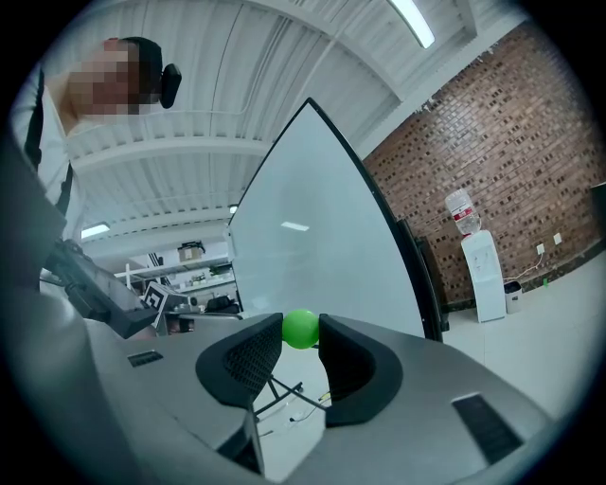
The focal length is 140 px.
> What distance separates the spot at pixel (x=348, y=126) from the camera (centimeters)? Just the number.
176.1
> At what distance from the camera does the small green ball-shaped magnet at pixel (x=301, y=329) appear (centimeters)? Just the number.
9.9
> farther from camera: the spot at pixel (x=284, y=178) than the spot at pixel (x=395, y=197)? Reply YES or NO.
NO.
> Which is closer: the spot at pixel (x=400, y=125), the spot at pixel (x=311, y=334)?
spot at pixel (x=311, y=334)
> Would you say the spot at pixel (x=299, y=110) or the spot at pixel (x=184, y=235) is farther from the camera?
spot at pixel (x=184, y=235)
> Estimate how far the small green ball-shaped magnet at pixel (x=301, y=329) lies from the spot at pixel (x=400, y=125) in the physical scene. (in centimeters) Just the number.
255.6
